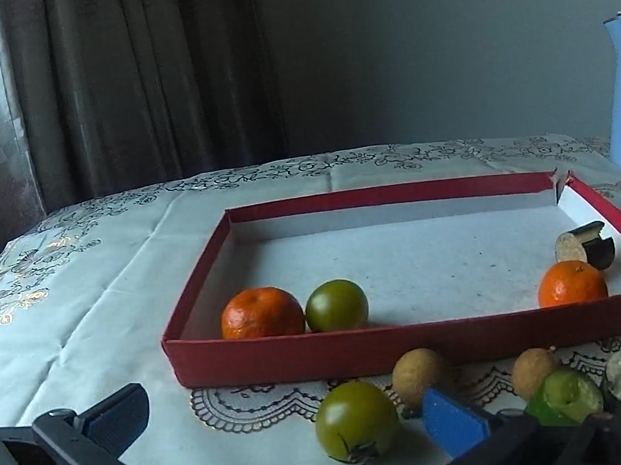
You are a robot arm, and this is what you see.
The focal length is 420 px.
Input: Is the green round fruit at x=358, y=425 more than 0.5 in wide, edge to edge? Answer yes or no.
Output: Yes
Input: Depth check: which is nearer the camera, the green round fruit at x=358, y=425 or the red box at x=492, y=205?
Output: The nearer one is the green round fruit.
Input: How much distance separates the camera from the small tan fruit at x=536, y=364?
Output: 16.2 cm.
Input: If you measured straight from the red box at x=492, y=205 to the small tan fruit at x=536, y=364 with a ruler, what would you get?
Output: Somewhere around 22.0 cm.
